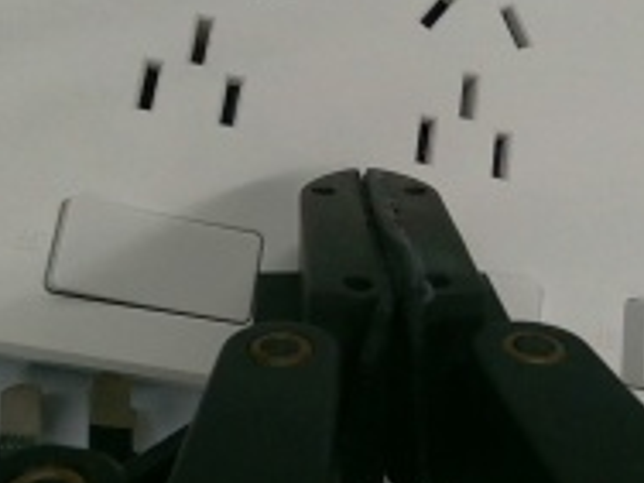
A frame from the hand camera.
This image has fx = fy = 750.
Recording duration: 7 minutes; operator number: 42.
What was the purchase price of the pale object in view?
The photo cannot show that.

I want to know how far the point at (x=505, y=405) is from the strip located at (x=542, y=39). Use cm. Number only.
7.9

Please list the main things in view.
White power strip, black gripper

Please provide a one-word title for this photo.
Sockets

What distance separates the strip located at (x=542, y=39) from the camera, in cm? Number only.
12.6

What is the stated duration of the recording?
The stated duration of the recording is 7 minutes.

